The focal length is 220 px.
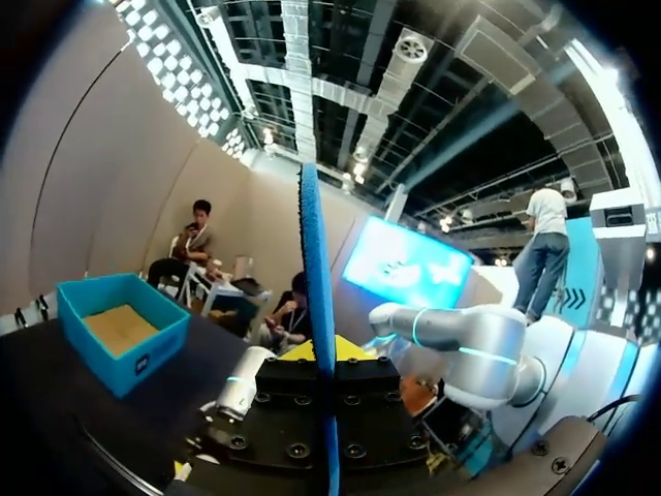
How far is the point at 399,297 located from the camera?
1.79 m

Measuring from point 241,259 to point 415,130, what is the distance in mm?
5052

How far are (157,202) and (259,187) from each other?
120.0 cm

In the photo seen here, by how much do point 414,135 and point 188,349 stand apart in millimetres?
5981

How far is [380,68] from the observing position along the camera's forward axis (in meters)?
3.03

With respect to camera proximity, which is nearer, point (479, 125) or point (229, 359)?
point (229, 359)

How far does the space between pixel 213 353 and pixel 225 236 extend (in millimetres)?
1896

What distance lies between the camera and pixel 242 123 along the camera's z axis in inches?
234.80

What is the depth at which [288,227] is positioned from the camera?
231.7 cm

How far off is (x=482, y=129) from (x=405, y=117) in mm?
2062

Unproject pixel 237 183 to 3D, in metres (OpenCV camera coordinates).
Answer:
(-1.109, -0.844, 2.392)

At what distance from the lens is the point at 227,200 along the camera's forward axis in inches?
93.71

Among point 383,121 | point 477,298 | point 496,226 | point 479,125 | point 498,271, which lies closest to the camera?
point 477,298

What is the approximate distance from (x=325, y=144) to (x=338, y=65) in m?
3.29

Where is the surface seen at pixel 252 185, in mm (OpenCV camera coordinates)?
(-899, -798, 2389)

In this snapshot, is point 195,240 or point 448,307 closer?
point 448,307

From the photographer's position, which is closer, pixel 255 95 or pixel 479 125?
pixel 479 125

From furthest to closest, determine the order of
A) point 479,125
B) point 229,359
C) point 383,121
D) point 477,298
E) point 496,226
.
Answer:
point 496,226, point 383,121, point 479,125, point 477,298, point 229,359

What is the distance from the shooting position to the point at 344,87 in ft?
11.40

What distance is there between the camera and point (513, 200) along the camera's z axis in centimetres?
401.0

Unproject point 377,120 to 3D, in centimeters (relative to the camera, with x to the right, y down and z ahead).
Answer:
(108.3, -294.4, 412.7)

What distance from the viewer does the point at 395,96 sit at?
10.645 ft

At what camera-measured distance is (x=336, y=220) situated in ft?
7.65
